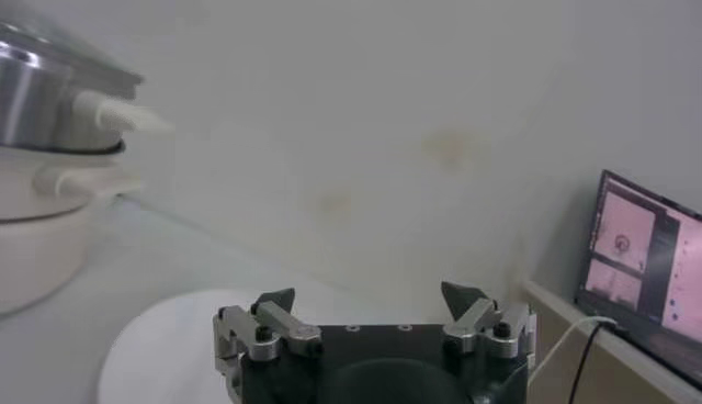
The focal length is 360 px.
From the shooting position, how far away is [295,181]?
0.65 meters

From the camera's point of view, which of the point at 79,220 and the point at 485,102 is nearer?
the point at 79,220

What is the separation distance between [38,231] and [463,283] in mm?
646

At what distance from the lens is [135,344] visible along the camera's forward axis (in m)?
0.30

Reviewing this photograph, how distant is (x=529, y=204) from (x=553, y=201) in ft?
0.16

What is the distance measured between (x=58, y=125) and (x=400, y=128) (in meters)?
0.50

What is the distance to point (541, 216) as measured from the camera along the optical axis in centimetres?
69.9

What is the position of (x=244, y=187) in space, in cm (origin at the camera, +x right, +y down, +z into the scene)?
(-19.6, -3.8, 64.5)

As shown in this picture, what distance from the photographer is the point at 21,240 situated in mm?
272

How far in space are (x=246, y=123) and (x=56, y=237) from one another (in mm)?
384

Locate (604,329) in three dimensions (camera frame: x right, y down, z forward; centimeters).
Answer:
(35.4, 17.1, 50.4)

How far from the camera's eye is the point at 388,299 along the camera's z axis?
2.311 feet

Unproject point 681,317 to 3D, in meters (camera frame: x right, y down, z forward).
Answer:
(0.590, 0.196, 0.644)

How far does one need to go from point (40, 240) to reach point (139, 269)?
0.561 ft

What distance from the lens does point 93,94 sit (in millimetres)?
267

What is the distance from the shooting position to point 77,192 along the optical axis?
27.1 cm

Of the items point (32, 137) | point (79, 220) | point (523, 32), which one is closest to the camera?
point (32, 137)

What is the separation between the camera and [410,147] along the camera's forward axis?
2.157 feet

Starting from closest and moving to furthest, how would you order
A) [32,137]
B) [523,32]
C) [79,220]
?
[32,137] → [79,220] → [523,32]

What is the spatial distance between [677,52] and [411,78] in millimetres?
498

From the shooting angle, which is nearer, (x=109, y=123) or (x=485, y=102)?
(x=109, y=123)

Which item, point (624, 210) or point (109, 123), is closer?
point (109, 123)

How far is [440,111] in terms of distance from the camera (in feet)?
2.13
